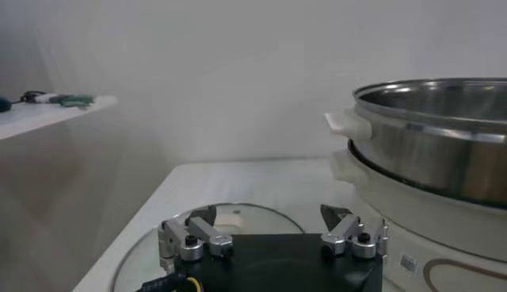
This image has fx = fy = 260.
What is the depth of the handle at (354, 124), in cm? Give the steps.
Real size ≈ 4.7 cm
Endpoints: (329, 124), (370, 124)
Apparent size = 370 - 329 = 41 px
Distance from the camera = focal length × real size / apparent size = 260 × 4.7 / 41 = 29.8 cm
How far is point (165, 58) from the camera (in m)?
0.651
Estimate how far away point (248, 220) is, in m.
0.459
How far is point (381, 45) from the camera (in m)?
0.609
